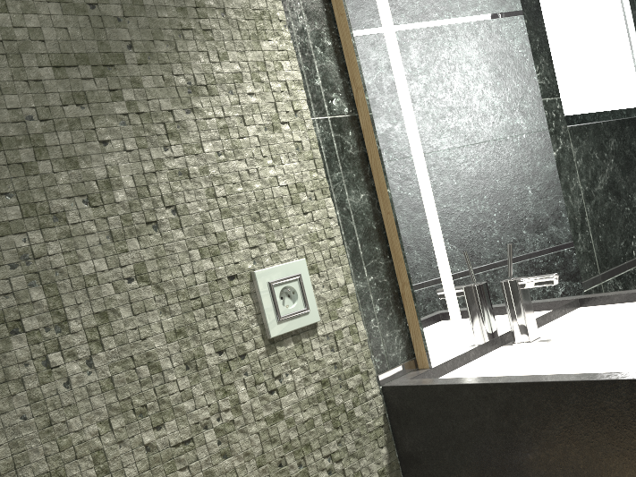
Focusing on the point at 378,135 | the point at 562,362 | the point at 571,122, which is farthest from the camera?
the point at 571,122

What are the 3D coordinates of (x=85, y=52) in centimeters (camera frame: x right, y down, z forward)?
(-36, -30, 137)

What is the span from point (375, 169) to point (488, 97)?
0.45 metres

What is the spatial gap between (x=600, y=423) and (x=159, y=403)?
74 cm

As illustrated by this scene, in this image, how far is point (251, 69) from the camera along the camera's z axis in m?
1.57

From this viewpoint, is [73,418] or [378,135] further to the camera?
[378,135]

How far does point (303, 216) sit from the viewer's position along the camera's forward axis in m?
1.60

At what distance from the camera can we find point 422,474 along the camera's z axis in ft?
5.31

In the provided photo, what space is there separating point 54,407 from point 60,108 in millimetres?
459

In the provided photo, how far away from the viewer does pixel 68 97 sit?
134 cm

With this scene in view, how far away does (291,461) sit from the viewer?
1498mm

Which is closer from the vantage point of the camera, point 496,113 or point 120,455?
point 120,455

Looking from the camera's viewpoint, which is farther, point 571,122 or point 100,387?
point 571,122

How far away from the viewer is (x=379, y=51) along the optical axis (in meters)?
1.74

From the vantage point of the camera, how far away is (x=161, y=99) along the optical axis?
144 centimetres

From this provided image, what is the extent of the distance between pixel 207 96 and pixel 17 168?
0.37 m

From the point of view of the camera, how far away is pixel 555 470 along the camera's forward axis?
1354 mm

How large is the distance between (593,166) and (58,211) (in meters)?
1.64

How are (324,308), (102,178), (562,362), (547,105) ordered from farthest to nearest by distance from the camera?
(547,105) > (562,362) > (324,308) > (102,178)

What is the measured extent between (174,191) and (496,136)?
2.96 feet

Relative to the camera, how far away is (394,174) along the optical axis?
1.72m

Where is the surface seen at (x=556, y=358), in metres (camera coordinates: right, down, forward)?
(0.57, 0.29, 1.80)

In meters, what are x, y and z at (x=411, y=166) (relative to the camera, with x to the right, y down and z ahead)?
(0.21, -0.16, 1.75)
